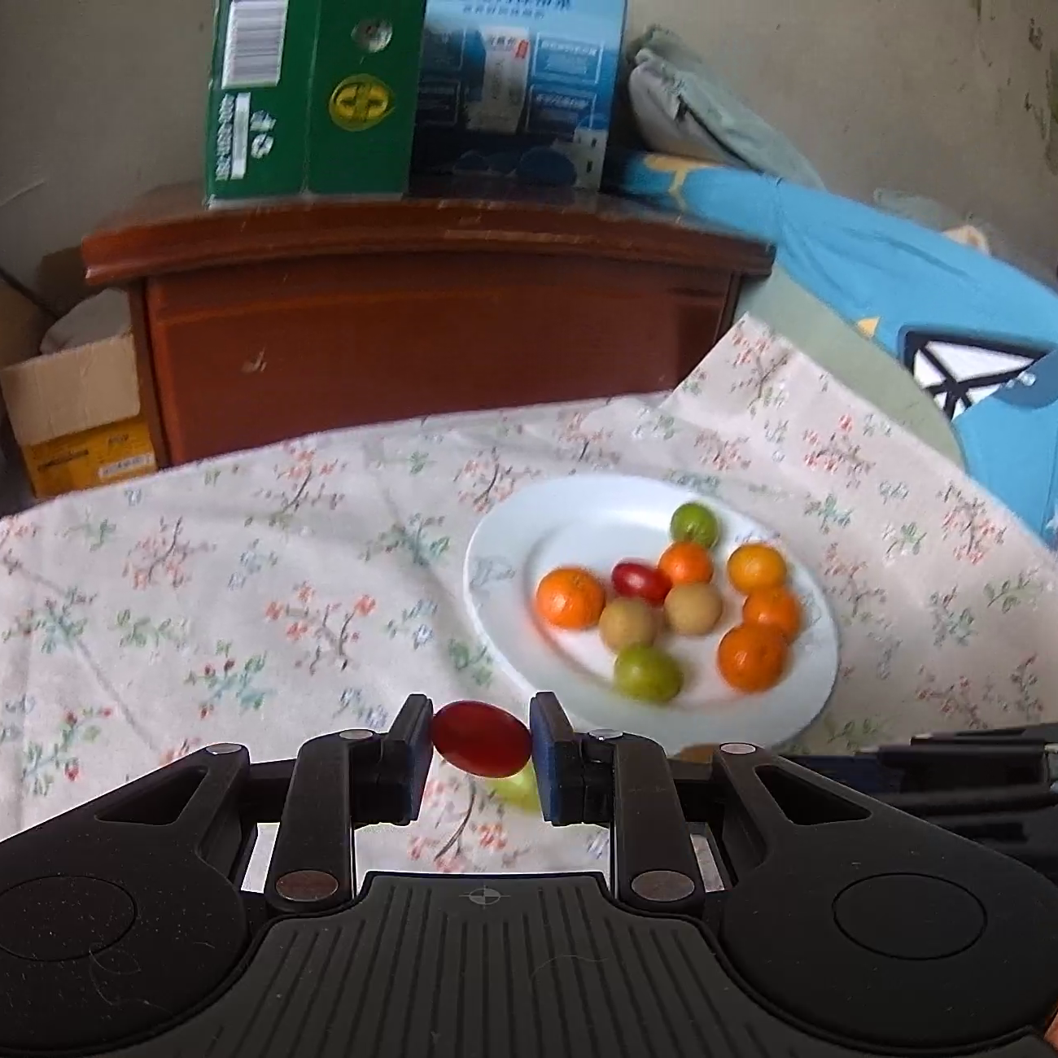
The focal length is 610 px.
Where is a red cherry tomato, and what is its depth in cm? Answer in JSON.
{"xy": [476, 732], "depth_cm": 14.3}
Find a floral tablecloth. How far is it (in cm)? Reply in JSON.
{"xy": [200, 618], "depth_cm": 27.4}
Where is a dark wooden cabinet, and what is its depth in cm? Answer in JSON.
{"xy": [421, 325], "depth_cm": 36.5}
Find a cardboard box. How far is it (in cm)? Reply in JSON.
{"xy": [77, 415], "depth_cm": 40.3}
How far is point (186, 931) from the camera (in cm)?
4.8
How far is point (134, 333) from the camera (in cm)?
29.8
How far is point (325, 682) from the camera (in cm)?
25.7
